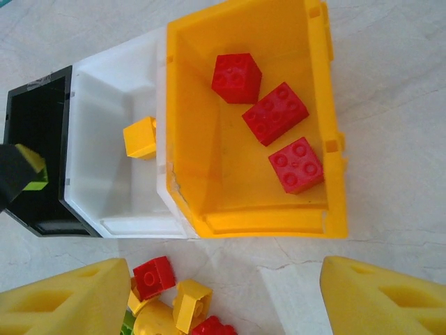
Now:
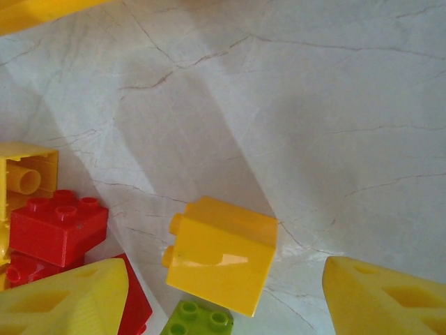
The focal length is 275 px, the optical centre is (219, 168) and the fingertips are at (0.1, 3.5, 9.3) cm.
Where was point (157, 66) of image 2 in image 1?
[280, 259]
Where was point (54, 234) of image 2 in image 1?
out of view
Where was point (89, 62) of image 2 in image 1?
[241, 246]
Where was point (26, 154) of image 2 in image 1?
[202, 295]
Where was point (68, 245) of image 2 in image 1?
out of view
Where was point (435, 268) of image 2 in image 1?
out of view
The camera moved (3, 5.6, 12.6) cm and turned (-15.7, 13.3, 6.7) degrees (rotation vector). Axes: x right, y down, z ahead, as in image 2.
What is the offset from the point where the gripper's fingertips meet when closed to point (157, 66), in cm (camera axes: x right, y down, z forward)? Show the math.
Same point in image 1: (280, 259)
Lens distortion: small
Corrected for the turn = (280, 259) rotated by (15.7, -13.3, -6.7) degrees = (219, 176)
Parallax in y = 176 - 66 = 110 px
Pixels from centre = 176 - 168 = 8 px
Depth = (focal length * move down - pixels from centre * move ahead) / parallax = (275 * 5.6 - 8 * 12.6) / 110 = (1540 - 100.8) / 110 = 1439.2 / 110 = 13.1 cm
Right of the camera = (x - centre x) * depth / focal length = (157 - 219) * 13.1 / 275 = -3.0 cm
Down from the camera = (y - centre y) * depth / focal length = (66 - 168) * 13.1 / 275 = -4.9 cm
Offset = (right, down, depth) - fingertips = (-3.0, -4.9, 13.1) - (0.1, 3.5, 9.3) = (-3.1, -8.4, 3.8) cm
Would the fingertips close on that exact spot? no
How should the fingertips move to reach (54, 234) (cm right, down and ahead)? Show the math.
Same point in image 1: out of view, so can't triangulate
Estimated depth ≈ 12.2 cm
Right of the camera = (x - centre x) * depth / focal length = (54 - 219) * 12.2 / 275 = -7.3 cm
Down from the camera = (y - centre y) * depth / focal length = (234 - 168) * 12.2 / 275 = 2.9 cm
Offset = (right, down, depth) - fingertips = (-7.3, 2.9, 12.2) - (0.1, 3.5, 9.3) = (-7.4, -0.6, 2.9) cm
Would the fingertips close on that exact spot? no
